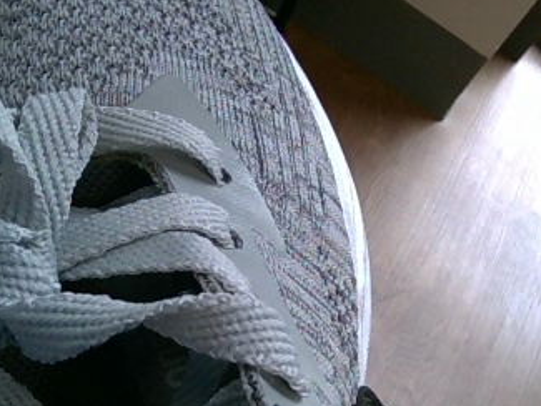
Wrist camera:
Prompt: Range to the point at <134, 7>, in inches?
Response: 5.4 inches

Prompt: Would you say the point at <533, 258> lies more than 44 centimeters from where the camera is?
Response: yes

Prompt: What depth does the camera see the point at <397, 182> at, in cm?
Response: 91.3 centimeters

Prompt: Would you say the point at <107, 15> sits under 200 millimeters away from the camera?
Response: yes

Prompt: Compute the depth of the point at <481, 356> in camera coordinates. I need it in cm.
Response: 77.5 centimeters

